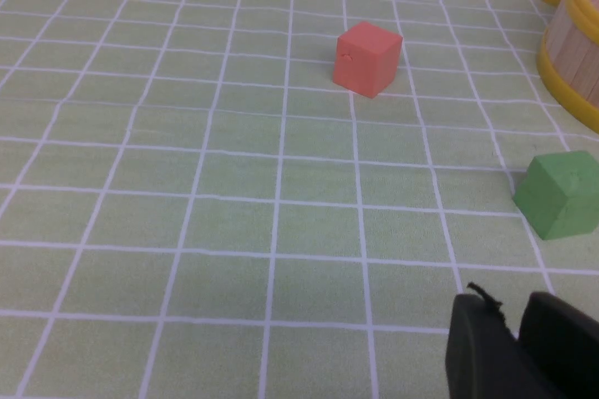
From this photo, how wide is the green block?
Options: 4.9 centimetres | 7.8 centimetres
4.9 centimetres
